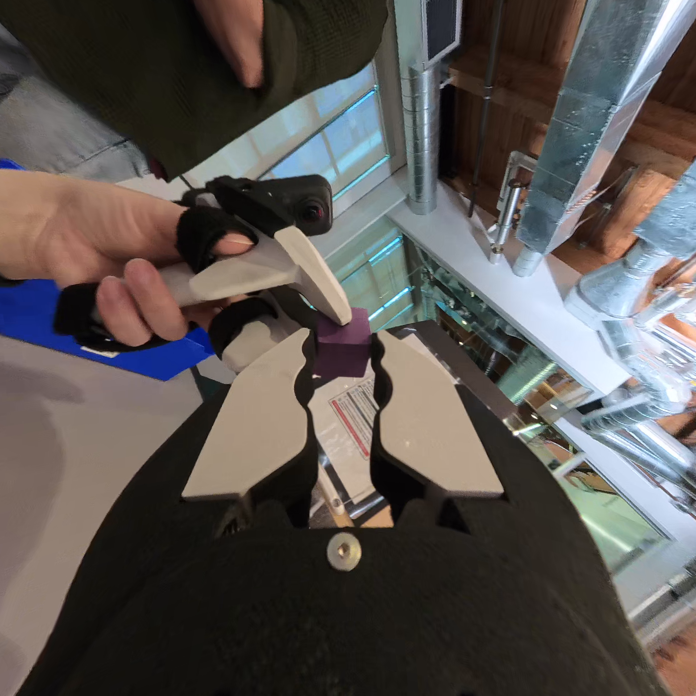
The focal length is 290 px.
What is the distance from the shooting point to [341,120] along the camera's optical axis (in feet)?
9.698

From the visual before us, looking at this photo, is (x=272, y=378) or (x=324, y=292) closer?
(x=272, y=378)

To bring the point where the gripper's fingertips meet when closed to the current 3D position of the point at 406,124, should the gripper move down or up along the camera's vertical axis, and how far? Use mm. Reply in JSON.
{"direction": "up", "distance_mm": 2026}

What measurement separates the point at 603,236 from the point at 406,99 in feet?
7.004

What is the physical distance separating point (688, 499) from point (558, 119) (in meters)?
3.721

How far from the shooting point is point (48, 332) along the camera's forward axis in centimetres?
34.2

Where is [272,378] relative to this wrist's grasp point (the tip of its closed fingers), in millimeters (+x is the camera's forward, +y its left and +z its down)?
(-48, 24, 17)

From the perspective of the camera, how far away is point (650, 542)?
9.787 ft

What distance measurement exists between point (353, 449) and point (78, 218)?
1.471ft

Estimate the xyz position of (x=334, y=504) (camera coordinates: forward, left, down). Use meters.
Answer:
(0.446, 0.021, 0.239)

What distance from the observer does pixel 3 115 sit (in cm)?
39.1

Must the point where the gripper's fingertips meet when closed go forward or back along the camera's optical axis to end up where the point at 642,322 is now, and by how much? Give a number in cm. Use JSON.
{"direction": "forward", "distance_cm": 196.3}

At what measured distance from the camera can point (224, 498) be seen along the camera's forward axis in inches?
2.46

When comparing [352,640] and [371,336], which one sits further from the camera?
[371,336]

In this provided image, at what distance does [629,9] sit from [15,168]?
2.073 metres

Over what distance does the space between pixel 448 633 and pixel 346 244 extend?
4019mm

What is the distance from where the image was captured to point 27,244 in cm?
15.7

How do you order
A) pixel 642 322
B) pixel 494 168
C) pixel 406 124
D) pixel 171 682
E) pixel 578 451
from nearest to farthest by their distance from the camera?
pixel 171 682, pixel 642 322, pixel 406 124, pixel 494 168, pixel 578 451

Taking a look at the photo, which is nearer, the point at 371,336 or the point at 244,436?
the point at 244,436

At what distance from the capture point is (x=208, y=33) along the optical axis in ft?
1.217

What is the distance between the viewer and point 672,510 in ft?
9.627

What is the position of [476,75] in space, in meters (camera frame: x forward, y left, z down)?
(2.348, -1.033, -2.190)

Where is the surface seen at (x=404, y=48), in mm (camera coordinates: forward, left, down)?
(2116, -409, -2169)

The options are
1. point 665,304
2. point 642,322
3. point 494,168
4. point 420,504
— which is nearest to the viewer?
point 420,504

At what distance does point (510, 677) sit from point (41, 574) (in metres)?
0.348

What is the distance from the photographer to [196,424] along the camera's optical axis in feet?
0.262

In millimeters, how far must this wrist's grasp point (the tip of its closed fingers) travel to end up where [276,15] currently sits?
472
